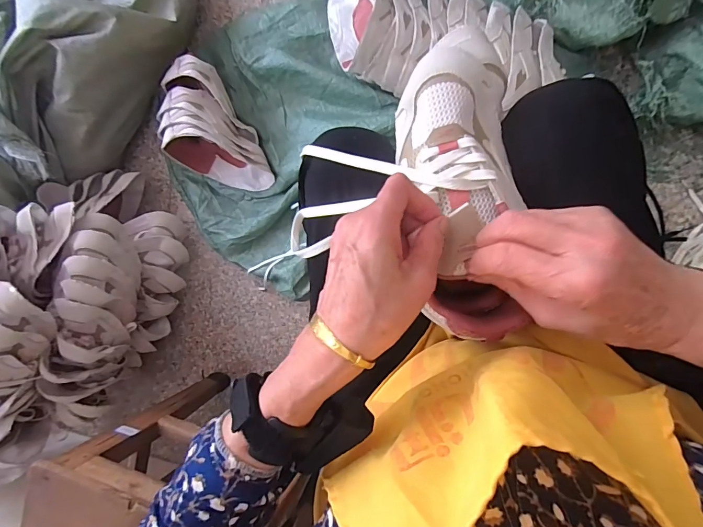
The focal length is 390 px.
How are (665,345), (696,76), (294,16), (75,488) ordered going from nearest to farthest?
(665,345), (75,488), (696,76), (294,16)

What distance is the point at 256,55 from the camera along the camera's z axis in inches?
33.64

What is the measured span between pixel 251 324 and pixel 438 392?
0.716 metres

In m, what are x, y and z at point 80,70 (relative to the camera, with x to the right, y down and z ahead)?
(-0.539, -0.383, 0.771)

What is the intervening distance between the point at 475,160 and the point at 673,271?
150 millimetres

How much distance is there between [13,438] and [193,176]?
2.143 ft

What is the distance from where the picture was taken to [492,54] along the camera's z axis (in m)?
0.377

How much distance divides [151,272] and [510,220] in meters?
0.871

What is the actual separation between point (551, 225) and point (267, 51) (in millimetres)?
814

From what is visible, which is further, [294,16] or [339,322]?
[294,16]

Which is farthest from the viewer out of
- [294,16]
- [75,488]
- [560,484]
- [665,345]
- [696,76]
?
[294,16]

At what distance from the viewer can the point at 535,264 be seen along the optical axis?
8.97 inches

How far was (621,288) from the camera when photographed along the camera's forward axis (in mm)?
215

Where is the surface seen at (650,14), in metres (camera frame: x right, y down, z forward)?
(0.458, -0.381, 0.594)

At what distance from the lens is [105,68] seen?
76.9 cm

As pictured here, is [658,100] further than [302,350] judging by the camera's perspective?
Yes

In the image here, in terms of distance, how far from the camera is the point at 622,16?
61.5 cm

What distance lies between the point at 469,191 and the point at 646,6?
565 millimetres

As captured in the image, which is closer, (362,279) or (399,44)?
(362,279)

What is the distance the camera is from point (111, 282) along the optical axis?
2.542 feet

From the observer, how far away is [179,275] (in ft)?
3.107

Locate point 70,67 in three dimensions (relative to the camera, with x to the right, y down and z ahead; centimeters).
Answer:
(-55.8, -38.9, 77.0)

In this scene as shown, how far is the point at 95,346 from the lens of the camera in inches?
30.78
